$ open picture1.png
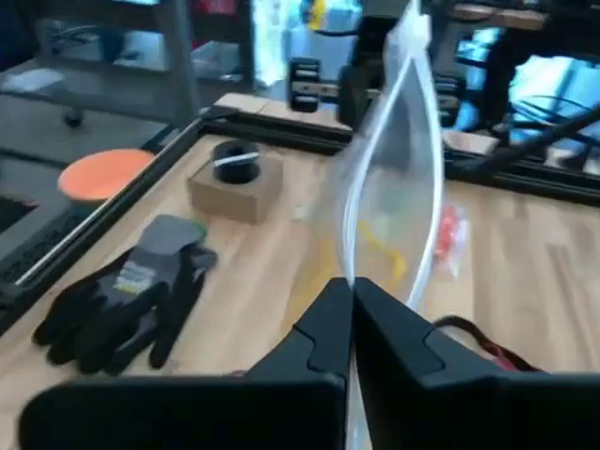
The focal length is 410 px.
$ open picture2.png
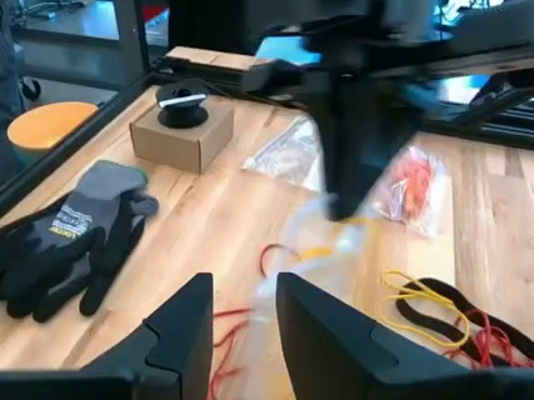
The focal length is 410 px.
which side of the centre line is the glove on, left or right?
Left
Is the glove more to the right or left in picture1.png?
Left
